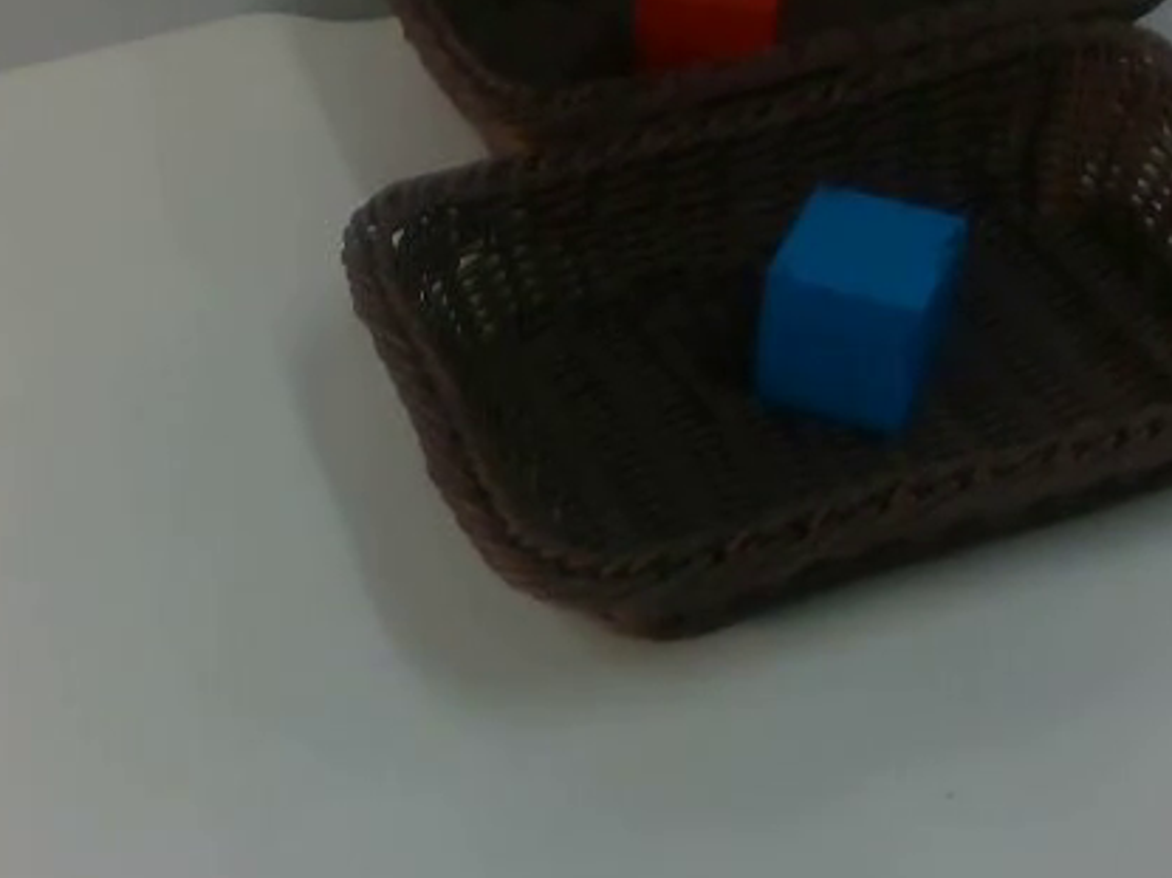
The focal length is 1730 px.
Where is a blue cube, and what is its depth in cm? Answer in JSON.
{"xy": [862, 275], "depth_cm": 51.8}
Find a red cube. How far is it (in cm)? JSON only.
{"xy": [710, 4], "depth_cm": 61.2}
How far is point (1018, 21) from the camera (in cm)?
59.8
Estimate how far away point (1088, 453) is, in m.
0.474
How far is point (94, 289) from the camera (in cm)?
62.5
